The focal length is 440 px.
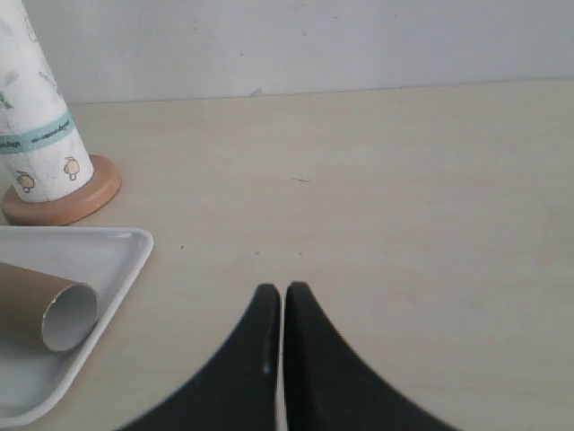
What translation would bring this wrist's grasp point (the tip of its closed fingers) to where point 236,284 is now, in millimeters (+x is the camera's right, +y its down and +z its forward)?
(-41, 41, 252)

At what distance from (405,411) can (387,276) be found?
300 millimetres

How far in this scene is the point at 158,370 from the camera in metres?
0.314

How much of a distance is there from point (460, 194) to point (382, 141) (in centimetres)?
13.3

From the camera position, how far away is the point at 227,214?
0.456 metres

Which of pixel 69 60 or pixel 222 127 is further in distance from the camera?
pixel 69 60

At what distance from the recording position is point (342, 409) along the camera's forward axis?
0.210 feet

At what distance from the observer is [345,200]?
0.446 metres

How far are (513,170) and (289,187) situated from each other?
0.748 feet

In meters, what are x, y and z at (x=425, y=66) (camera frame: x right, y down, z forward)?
(0.197, -0.183, 0.625)

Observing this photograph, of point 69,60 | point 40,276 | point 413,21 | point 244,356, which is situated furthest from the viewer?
point 69,60

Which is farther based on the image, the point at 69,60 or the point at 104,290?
the point at 69,60

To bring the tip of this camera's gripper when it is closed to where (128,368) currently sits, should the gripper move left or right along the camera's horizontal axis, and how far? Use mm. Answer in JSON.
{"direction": "left", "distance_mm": 112}

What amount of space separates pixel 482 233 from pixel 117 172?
1.333 ft

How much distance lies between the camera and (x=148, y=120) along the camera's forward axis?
68.9 centimetres

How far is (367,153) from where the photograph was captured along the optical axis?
20.25 inches

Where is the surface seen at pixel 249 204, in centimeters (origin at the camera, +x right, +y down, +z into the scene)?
(-3.8, 0.8, 46.4)

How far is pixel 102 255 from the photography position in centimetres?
42.6

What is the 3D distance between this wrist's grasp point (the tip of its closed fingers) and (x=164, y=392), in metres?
0.220

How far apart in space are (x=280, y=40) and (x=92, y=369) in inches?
19.54

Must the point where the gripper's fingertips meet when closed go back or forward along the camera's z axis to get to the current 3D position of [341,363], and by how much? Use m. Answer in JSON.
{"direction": "back", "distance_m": 0.041}

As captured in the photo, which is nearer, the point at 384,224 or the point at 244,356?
the point at 244,356

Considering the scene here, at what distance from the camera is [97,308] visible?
1.150 feet

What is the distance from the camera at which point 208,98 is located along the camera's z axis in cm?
73.1

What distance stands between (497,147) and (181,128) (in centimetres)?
41.7

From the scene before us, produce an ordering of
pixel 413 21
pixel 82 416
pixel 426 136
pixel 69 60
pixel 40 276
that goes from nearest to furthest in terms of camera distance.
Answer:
pixel 82 416
pixel 40 276
pixel 426 136
pixel 413 21
pixel 69 60

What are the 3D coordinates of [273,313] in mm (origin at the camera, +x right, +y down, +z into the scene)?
(-3, 26, 98)
